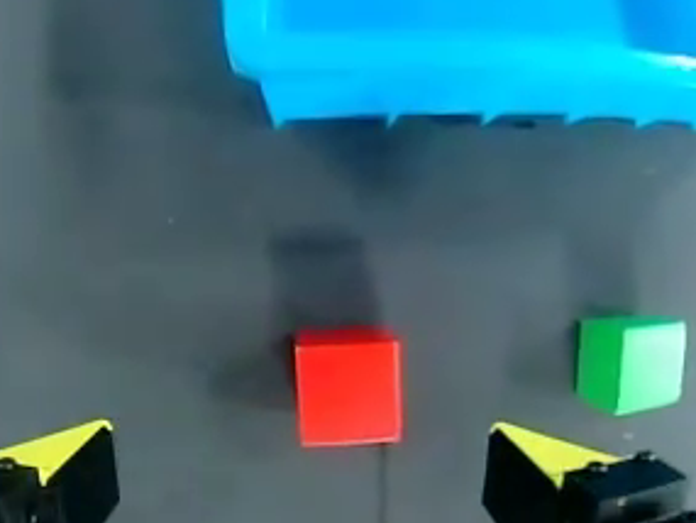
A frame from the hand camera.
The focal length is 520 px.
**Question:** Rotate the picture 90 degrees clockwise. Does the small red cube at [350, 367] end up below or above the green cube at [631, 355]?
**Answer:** Above.

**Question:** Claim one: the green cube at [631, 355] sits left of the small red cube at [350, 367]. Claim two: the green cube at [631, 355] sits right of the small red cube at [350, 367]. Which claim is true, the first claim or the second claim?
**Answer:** The second claim.

